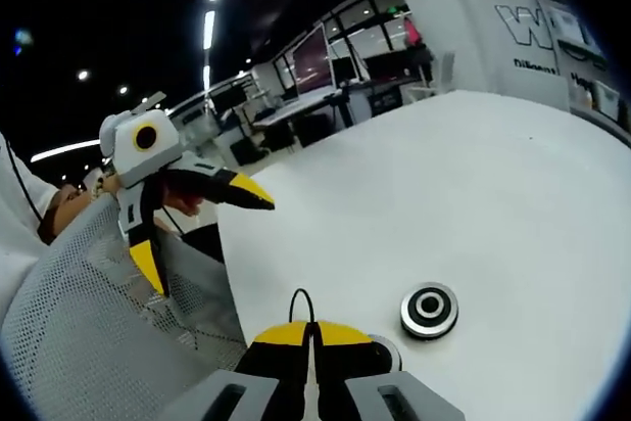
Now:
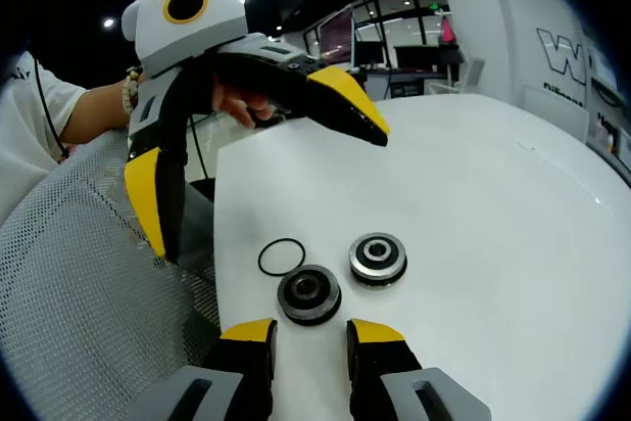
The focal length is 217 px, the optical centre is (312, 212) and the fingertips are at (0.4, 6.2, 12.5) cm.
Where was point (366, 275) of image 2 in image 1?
[420, 333]
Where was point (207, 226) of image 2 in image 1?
[211, 285]
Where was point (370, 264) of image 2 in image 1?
[424, 321]
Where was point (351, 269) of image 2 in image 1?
[403, 326]
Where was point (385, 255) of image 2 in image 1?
[438, 310]
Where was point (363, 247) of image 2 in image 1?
[416, 304]
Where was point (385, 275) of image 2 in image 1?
[440, 331]
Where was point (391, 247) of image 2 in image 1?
[443, 300]
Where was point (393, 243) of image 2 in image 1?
[444, 294]
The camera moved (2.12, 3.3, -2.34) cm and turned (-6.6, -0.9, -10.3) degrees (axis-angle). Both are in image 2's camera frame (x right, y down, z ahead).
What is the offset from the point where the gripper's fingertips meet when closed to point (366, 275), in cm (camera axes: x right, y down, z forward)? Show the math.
In image 1: (420, 333)
Lens distortion: too large to triangulate
Depth by eye ~ 13.9 cm
Right of the camera ~ 3.6 cm
Down from the camera ~ 4.3 cm
Offset = (right, down, depth) - fingertips = (3.6, 4.3, 13.9) - (0.4, 6.2, 12.5) = (3.2, -1.9, 1.4) cm
Between the fingers? no
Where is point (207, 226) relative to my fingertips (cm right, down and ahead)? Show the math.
In image 1: (211, 285)
Lens distortion: too large to triangulate
Depth by eye ~ 27.6 cm
Right of the camera ~ -14.6 cm
Down from the camera ~ 2.0 cm
Offset = (right, down, depth) - fingertips = (-14.6, 2.0, 27.6) - (0.4, 6.2, 12.5) = (-15.0, -4.2, 15.1) cm
Between the fingers? no
